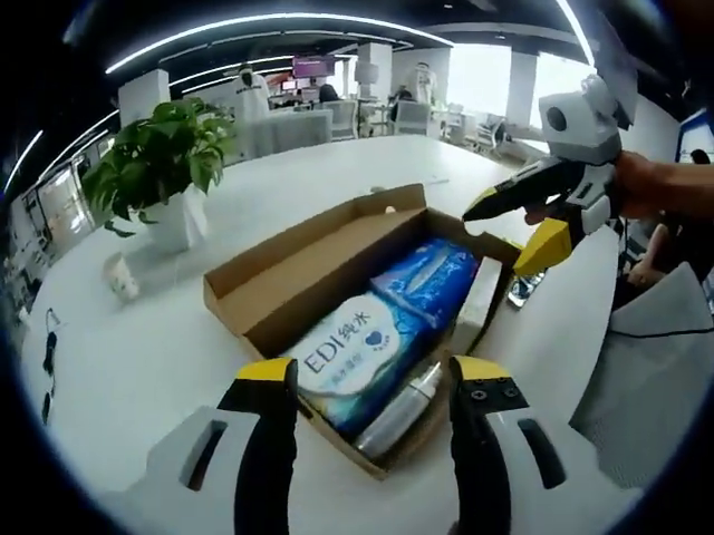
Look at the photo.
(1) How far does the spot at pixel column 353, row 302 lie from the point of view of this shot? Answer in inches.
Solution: Approximately 9.0 in
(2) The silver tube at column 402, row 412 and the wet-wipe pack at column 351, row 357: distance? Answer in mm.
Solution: Approximately 69 mm
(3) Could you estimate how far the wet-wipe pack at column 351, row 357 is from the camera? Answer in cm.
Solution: Approximately 18.6 cm
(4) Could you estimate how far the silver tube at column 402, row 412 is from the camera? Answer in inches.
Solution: Approximately 6.9 in
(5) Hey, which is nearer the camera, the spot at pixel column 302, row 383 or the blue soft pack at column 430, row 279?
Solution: The spot at pixel column 302, row 383
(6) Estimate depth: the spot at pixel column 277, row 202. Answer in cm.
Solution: Approximately 53.5 cm
